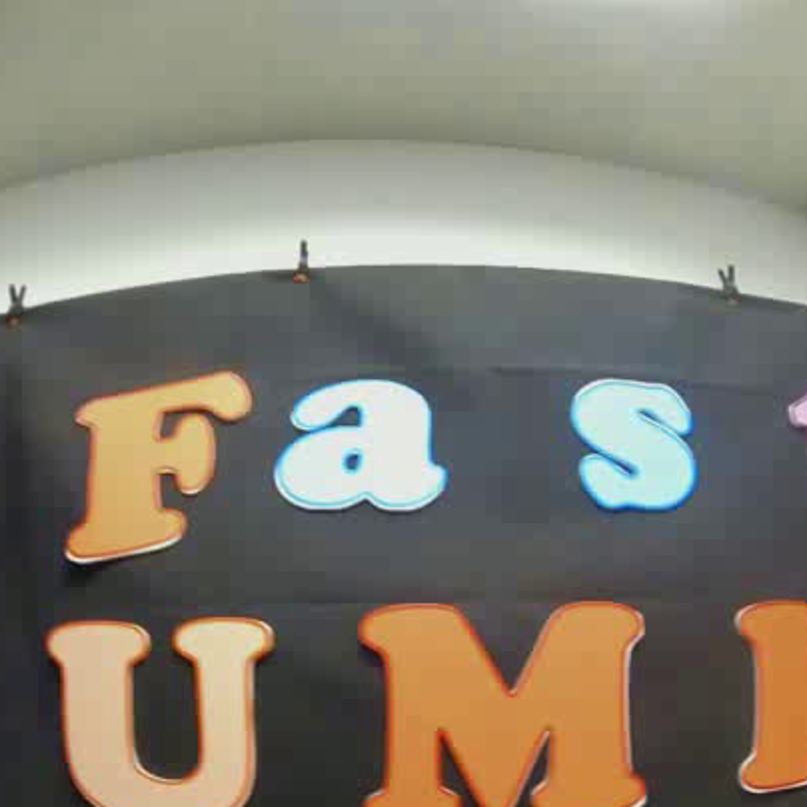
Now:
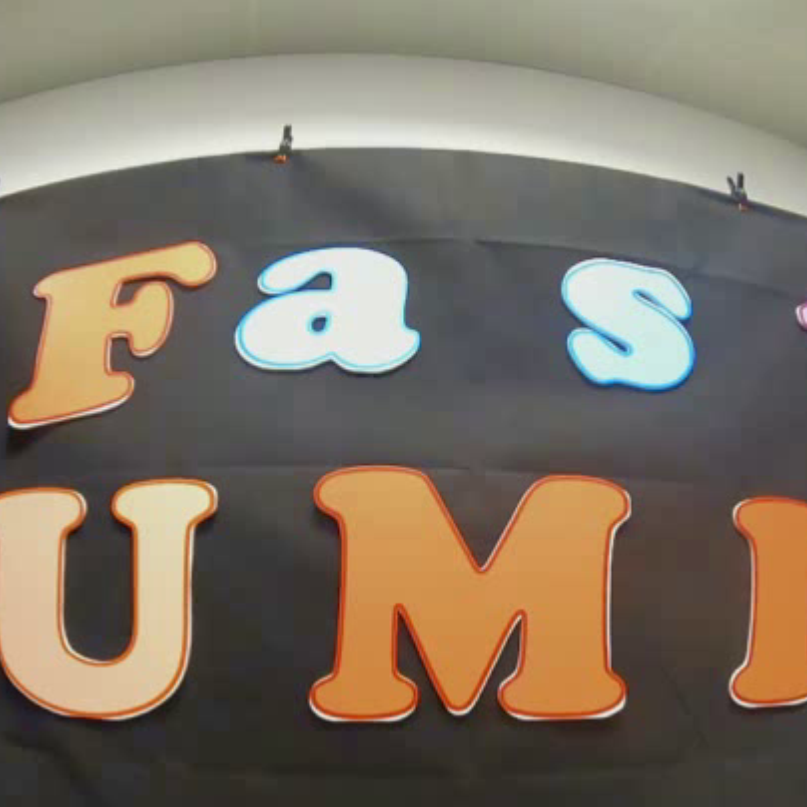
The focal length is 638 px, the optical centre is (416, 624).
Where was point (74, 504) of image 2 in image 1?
[137, 638]
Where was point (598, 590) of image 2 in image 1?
[617, 703]
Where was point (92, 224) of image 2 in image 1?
[126, 346]
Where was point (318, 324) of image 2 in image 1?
[352, 462]
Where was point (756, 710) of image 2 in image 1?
[765, 795]
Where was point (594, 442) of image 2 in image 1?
[608, 565]
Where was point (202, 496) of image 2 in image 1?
[258, 634]
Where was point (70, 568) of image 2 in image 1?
[137, 696]
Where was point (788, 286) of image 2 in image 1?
[779, 386]
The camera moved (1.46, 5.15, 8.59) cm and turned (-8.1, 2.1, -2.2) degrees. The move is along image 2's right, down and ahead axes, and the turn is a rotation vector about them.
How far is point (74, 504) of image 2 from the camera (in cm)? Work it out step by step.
In image 1: (137, 638)
Lens distortion: too large to triangulate
Estimated depth ≈ 64.2 cm
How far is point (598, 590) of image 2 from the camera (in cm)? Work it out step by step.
In image 1: (617, 703)
Lens distortion: too large to triangulate
Estimated depth ≈ 67.6 cm
